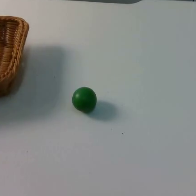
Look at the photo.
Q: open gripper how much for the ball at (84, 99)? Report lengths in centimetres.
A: Somewhere near 4.4 cm.
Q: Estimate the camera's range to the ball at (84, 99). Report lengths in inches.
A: Close to 18.5 in.
